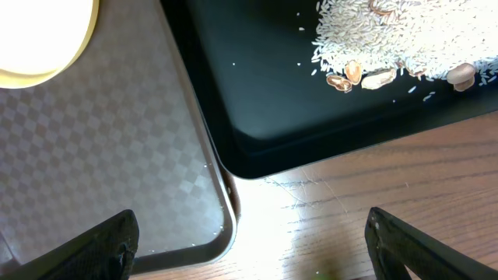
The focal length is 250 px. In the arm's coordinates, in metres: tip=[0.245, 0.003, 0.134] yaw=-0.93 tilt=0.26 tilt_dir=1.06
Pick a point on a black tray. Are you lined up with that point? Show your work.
Black tray: at (284, 123)
Where the gripper would land: (264, 147)
Gap right in the picture ≈ 0.018 m
Gap up in the picture ≈ 0.023 m
Picture right, in the arm's axes = (cos(yaw), sin(yaw)) = (cos(-0.93), sin(-0.93)) = (0.598, -0.802)
Picture up, in the arm's axes = (-sin(yaw), cos(yaw)) = (0.802, 0.598)
Move = gap right × picture right + gap up × picture up = 0.018 × (0.598, -0.802) + 0.023 × (0.802, 0.598) = (0.029, -0.001) m
New position = tip + move = (0.245, 0.003) + (0.029, -0.001) = (0.274, 0.002) m
Distance to move = √(0.029² + (-0.001)²) = 0.029 m
Lined up (within 0.02 m)? 0.029 ≥ 0.02, so no
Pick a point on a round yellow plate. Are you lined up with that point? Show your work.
Round yellow plate: at (47, 26)
Where the gripper would land: (264, 147)
Gap right in the picture ≈ -0.202 m
Gap up in the picture ≈ 0.110 m
Picture right, in the arm's axes = (cos(yaw), sin(yaw)) = (cos(-0.93), sin(-0.93)) = (0.598, -0.802)
Picture up, in the arm's axes = (-sin(yaw), cos(yaw)) = (0.802, 0.598)
Move = gap right × picture right + gap up × picture up = -0.202 × (0.598, -0.802) + 0.110 × (0.802, 0.598) = (-0.033, 0.228) m
New position = tip + move = (0.245, 0.003) + (-0.033, 0.228) = (0.212, 0.231) m
Distance to move = √((-0.033)² + 0.228²) = 0.230 m
Lined up (within 0.02 m)? 0.230 ≥ 0.02, so no
